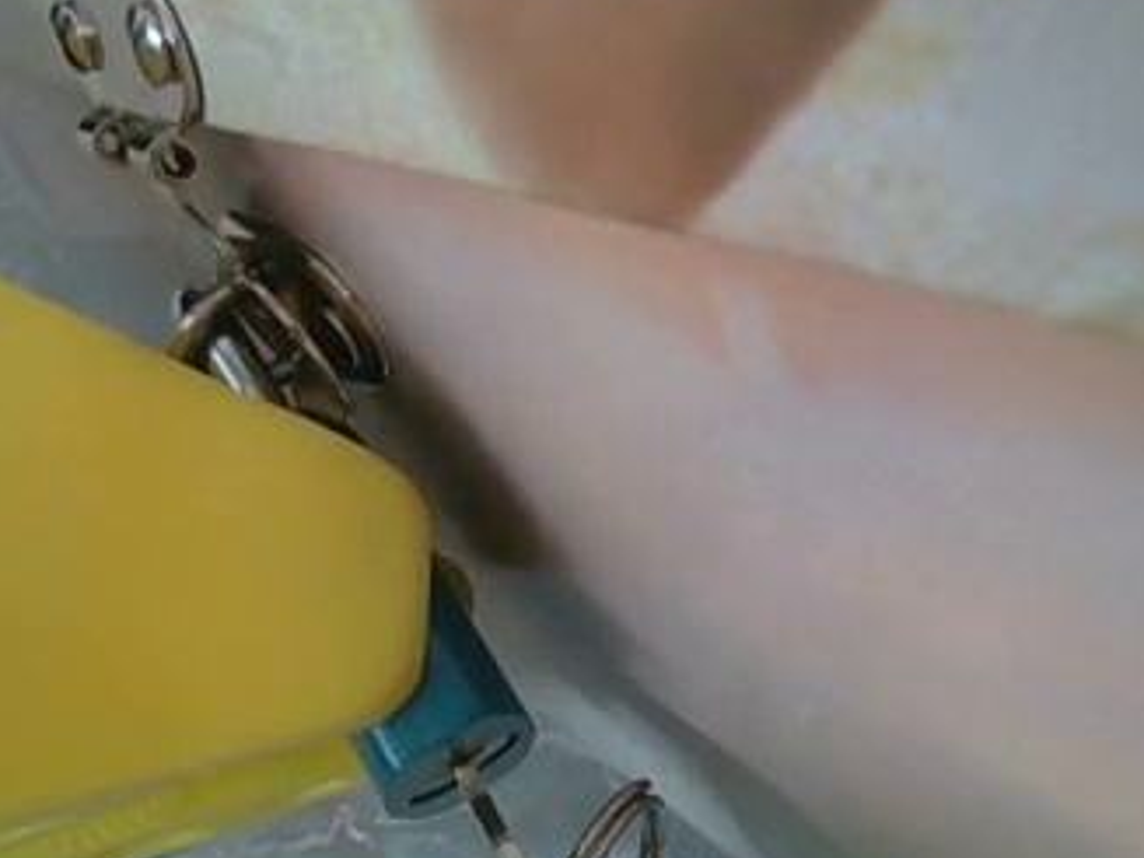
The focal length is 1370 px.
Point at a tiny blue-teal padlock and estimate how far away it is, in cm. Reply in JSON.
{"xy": [463, 712], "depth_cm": 8.5}
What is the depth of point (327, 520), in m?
0.08
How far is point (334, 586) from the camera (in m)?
0.08
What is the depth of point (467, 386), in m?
0.09
